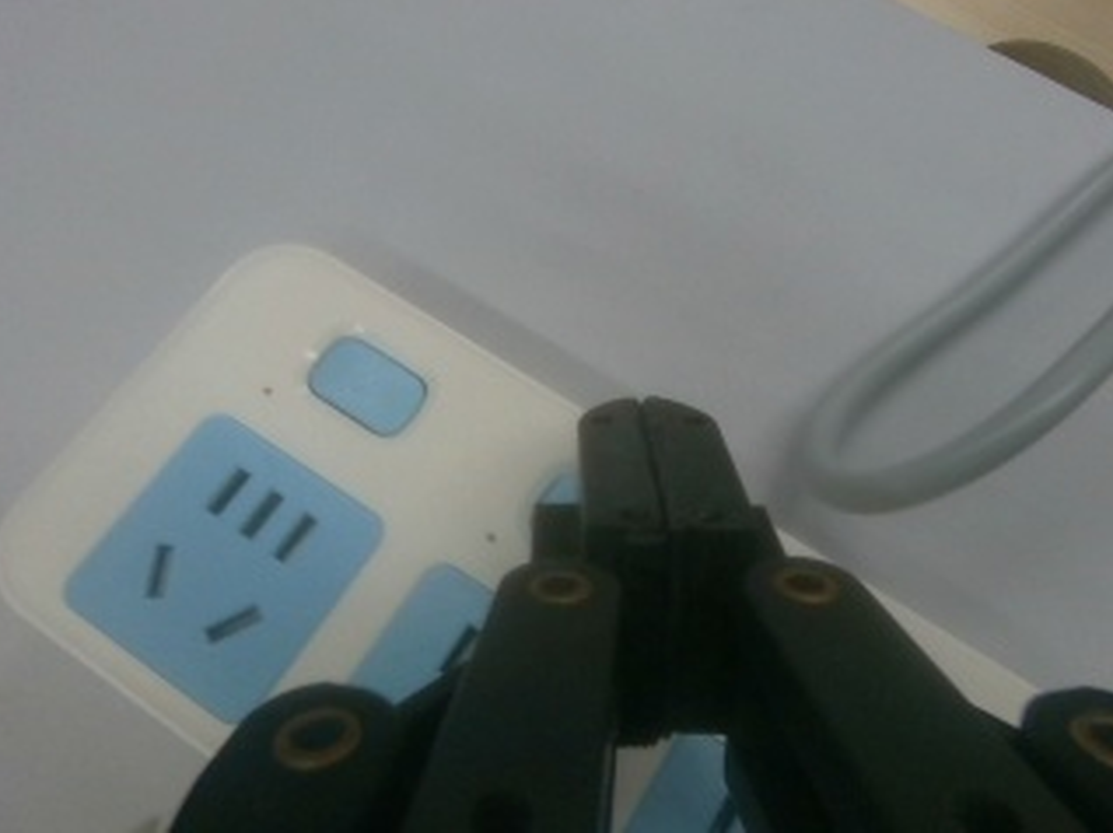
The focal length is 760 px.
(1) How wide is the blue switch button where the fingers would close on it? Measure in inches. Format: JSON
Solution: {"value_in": 0.4}
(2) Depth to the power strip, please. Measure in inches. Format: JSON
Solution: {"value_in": 4.3}
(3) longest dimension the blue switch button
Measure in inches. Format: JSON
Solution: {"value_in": 0.7}
